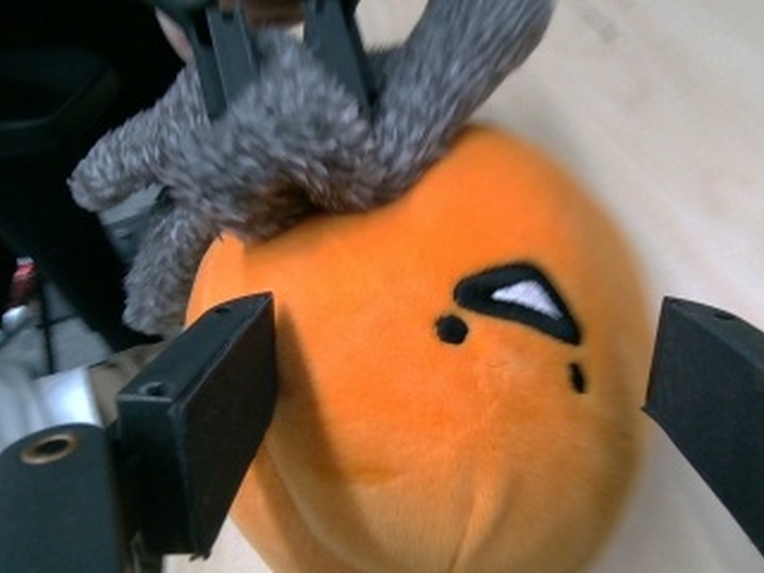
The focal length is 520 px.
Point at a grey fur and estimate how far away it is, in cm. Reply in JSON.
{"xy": [292, 158], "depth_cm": 11.7}
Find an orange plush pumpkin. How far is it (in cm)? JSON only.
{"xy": [445, 461], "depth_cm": 10.8}
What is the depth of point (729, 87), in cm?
25.9
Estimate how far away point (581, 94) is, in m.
0.28
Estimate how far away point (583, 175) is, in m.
0.24
